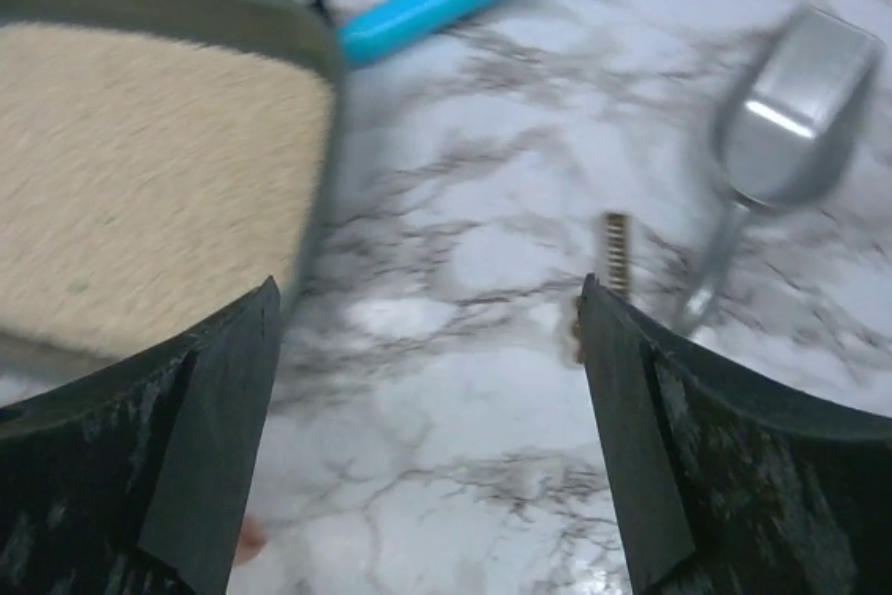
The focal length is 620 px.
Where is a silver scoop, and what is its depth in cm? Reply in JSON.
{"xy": [784, 134], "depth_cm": 38.6}
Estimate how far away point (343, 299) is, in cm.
40.0
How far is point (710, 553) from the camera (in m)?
0.08
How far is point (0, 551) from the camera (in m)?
0.06
